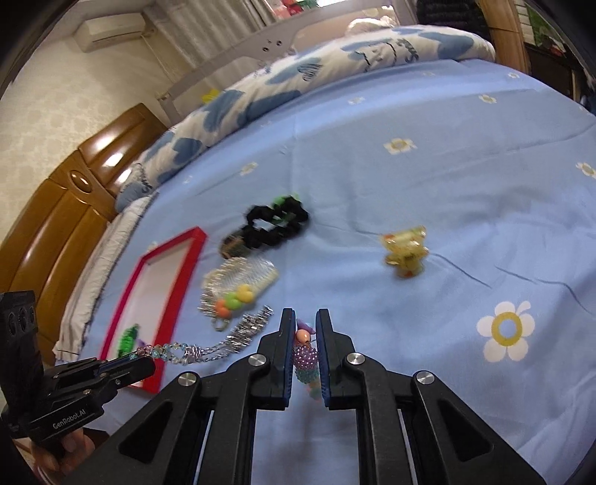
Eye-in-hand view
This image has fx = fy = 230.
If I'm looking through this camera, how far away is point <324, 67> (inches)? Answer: ~24.5 in
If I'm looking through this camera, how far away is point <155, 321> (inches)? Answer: ~11.8 in
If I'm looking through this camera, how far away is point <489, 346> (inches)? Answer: ~4.1 in
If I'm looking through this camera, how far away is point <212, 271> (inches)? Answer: ~12.3 in
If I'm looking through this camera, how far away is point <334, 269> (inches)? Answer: ~8.7 in
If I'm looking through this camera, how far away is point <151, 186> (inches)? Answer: ~33.6 in
